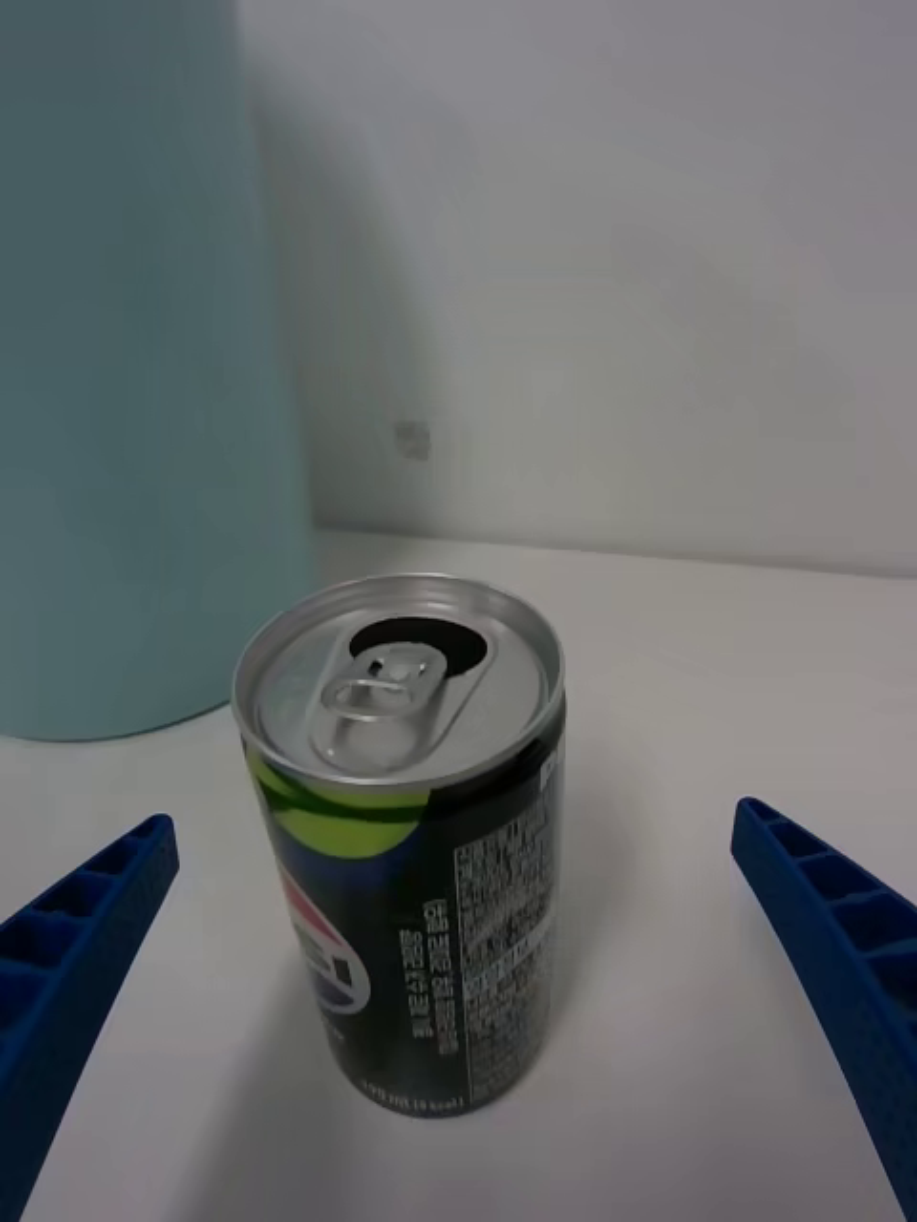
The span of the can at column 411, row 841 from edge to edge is 4.9 cm.
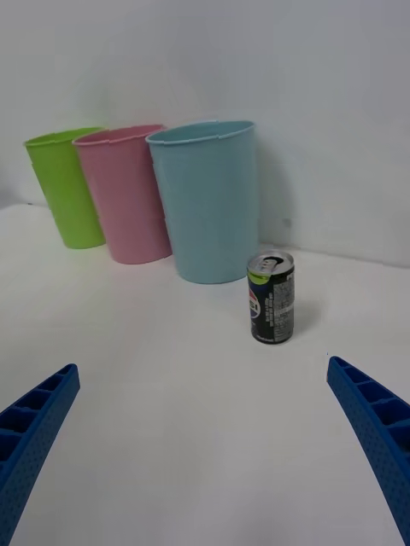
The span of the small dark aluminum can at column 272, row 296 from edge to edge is 5.0 cm.
